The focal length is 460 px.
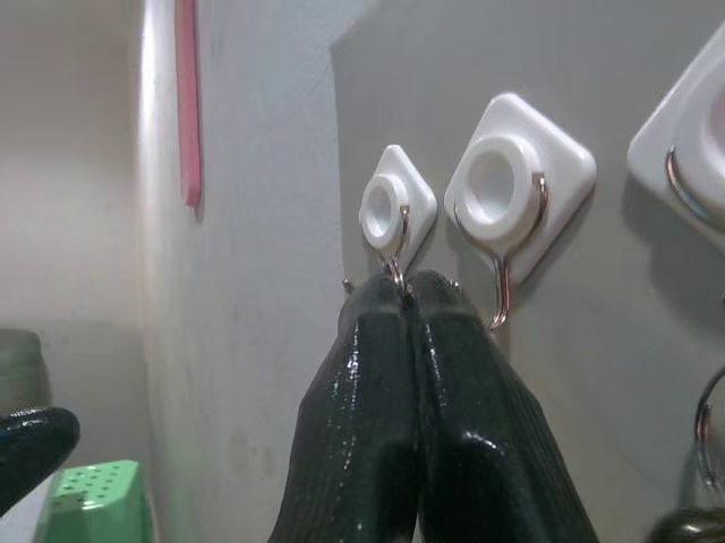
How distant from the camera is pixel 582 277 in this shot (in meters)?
0.10

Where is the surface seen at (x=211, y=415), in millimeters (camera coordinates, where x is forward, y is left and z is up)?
(558, 184, -183)

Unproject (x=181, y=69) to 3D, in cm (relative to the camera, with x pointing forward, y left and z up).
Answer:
(64.0, 25.2, 27.8)

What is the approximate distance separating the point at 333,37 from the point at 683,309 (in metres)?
0.21

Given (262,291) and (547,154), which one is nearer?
(547,154)

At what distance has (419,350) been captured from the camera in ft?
0.23

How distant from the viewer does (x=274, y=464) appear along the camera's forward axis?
0.34 meters

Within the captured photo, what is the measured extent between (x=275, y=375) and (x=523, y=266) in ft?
0.81

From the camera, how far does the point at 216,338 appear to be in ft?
1.69

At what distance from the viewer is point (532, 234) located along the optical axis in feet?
0.38

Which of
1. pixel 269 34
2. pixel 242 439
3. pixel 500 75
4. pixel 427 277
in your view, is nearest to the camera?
pixel 427 277

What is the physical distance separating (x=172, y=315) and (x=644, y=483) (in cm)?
90.2

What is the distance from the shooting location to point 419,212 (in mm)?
158

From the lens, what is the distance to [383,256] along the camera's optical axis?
7.21 inches

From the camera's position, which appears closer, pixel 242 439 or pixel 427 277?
pixel 427 277

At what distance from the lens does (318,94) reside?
0.821 ft

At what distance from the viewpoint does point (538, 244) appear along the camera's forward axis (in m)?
0.11

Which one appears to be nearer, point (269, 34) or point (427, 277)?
point (427, 277)

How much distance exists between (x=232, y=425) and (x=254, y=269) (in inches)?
7.10

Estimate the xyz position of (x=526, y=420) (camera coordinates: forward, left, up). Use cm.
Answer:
(6.0, -2.2, -2.0)

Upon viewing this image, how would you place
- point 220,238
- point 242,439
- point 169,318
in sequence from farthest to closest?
point 169,318 > point 220,238 > point 242,439

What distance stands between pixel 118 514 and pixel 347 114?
972 mm
